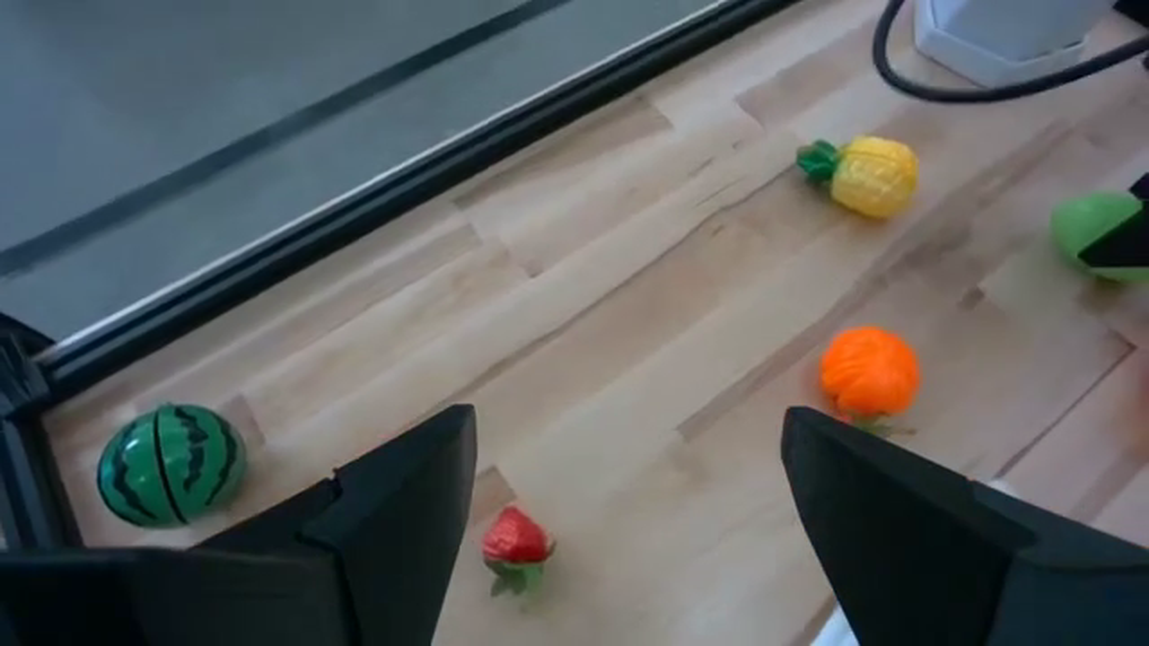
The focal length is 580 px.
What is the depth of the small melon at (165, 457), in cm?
28.8
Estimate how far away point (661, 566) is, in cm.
30.8
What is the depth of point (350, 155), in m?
1.572
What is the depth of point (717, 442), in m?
0.336
